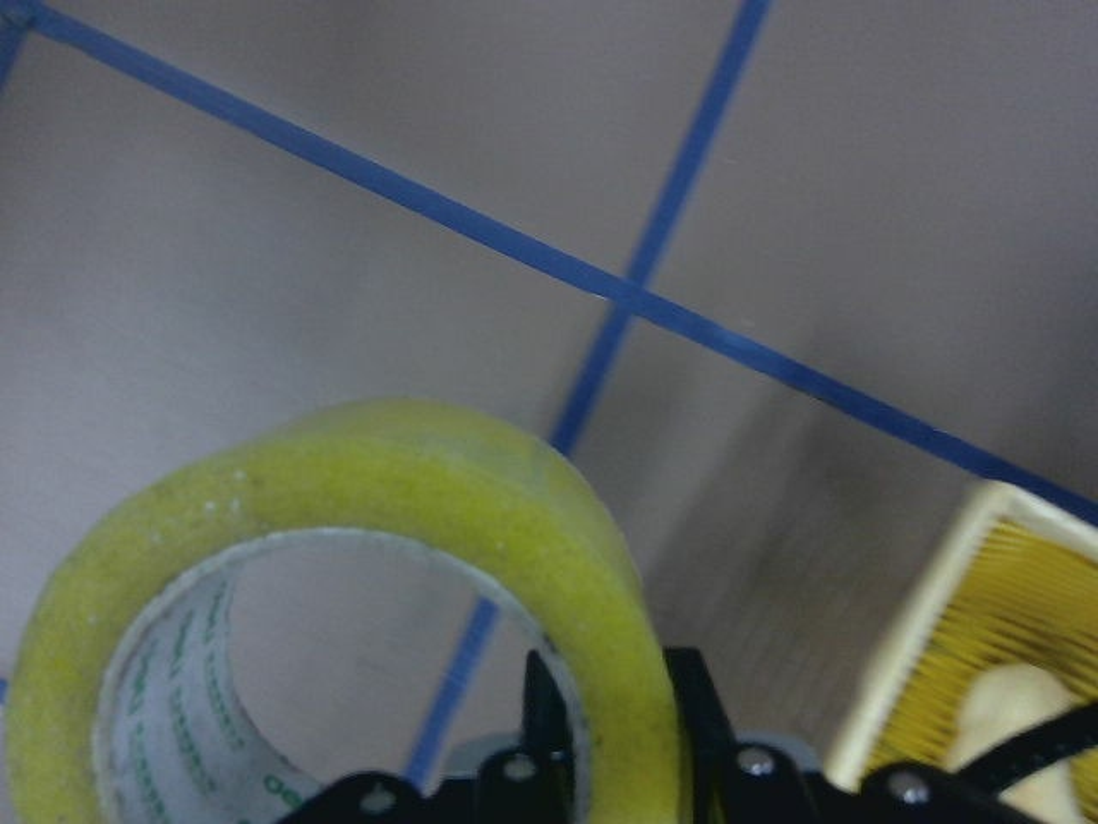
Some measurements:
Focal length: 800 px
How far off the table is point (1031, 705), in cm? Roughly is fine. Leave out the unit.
4
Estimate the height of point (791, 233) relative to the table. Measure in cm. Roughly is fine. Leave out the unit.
0
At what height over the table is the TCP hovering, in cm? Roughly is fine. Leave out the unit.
14
